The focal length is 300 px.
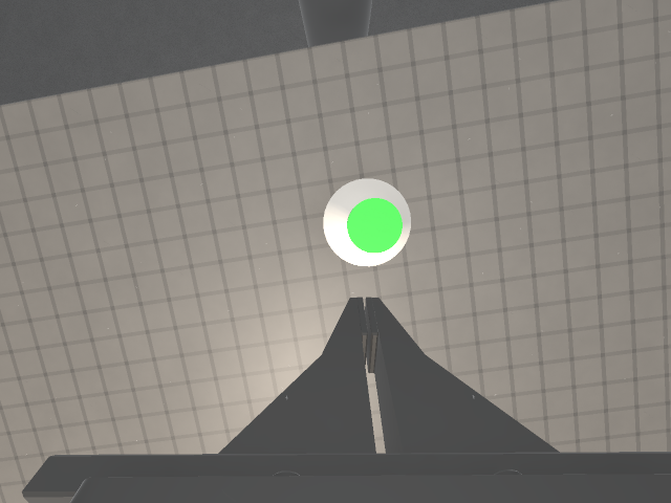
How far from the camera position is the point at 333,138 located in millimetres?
332

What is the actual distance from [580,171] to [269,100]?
35.3 centimetres

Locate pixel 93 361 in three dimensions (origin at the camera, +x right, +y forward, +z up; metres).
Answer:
(-0.304, 0.373, -0.138)

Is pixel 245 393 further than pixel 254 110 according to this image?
Yes

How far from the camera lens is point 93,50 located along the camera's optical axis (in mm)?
1178

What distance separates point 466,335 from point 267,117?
0.342 meters

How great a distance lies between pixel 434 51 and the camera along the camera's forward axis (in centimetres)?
31.8

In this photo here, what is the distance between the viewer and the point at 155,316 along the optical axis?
363 millimetres

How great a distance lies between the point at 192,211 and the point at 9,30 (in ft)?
5.344

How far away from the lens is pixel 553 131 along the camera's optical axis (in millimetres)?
324

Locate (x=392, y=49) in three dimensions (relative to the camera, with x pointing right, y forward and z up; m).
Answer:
(0.061, 0.319, 0.217)

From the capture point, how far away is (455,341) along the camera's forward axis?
0.356 m

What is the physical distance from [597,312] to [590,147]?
18.9 cm

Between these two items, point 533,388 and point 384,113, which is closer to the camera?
point 384,113

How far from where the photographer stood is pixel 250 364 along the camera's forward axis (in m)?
0.367

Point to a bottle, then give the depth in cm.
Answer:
(367, 222), 16.1 cm

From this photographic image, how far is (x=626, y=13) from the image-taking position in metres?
0.308
